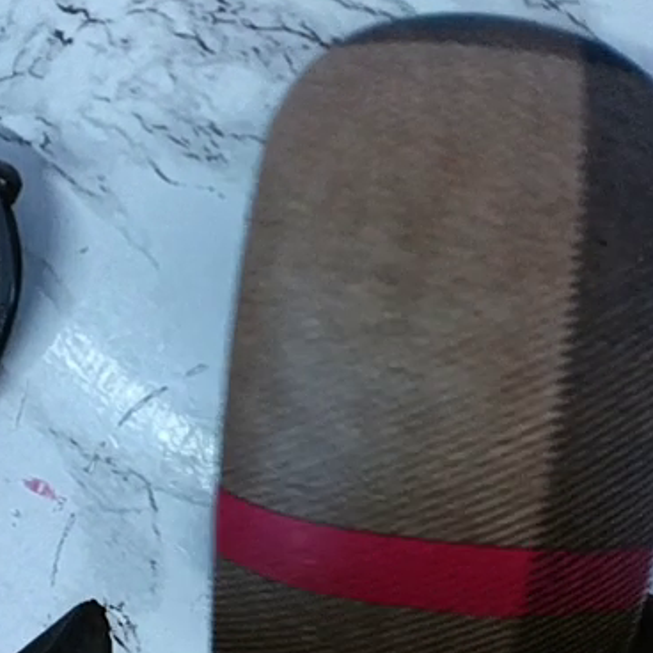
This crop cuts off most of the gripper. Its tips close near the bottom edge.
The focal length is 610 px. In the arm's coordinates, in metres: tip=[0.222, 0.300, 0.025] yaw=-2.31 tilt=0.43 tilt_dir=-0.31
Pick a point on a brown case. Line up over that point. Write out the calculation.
Brown case: at (460, 359)
Spot straight below the gripper: (364, 644)
Offset right in the picture ~ 0.015 m
Offset up in the picture ~ 0.050 m
Picture right, in the arm's axes = (cos(yaw), sin(yaw)) = (cos(-2.31), sin(-2.31)) = (-0.674, -0.739)
Picture up, in the arm's axes = (-sin(yaw), cos(yaw)) = (0.739, -0.674)
Move = offset right * picture right + offset up * picture up = 0.015 * (-0.674, -0.739) + 0.050 * (0.739, -0.674) = (0.027, -0.045) m
Target = tip + move = (0.222, 0.300) + (0.027, -0.045) = (0.249, 0.255) m
Distance to move = sqrt(0.027**2 + (-0.045)**2) = 0.052 m
Already lined up (within 0.02 m)? 0.052 >= 0.02, so no
